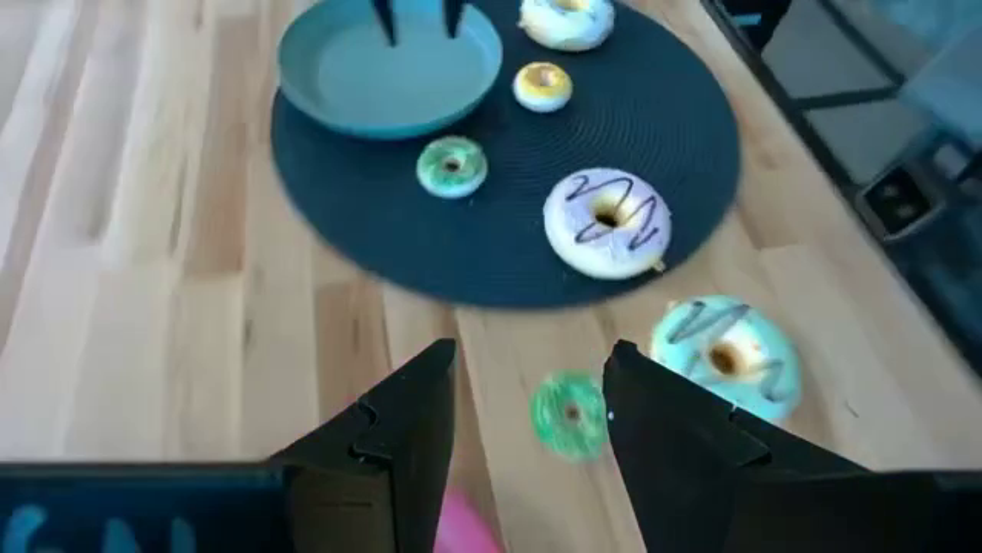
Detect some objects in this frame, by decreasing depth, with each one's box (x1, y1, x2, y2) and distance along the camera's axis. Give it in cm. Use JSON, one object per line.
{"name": "dark blue round placemat", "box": [272, 0, 740, 309], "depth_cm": 43.4}
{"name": "teal plate", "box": [279, 0, 502, 140], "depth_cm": 43.1}
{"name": "yellow donut", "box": [514, 61, 572, 112], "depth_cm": 41.1}
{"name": "green donut", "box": [416, 137, 488, 198], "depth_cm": 37.3}
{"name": "white frosted donut", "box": [543, 167, 671, 280], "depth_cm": 33.9}
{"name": "mint green frosted donut", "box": [651, 295, 801, 421], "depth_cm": 29.6}
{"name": "green donut", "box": [531, 373, 608, 461], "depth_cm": 29.1}

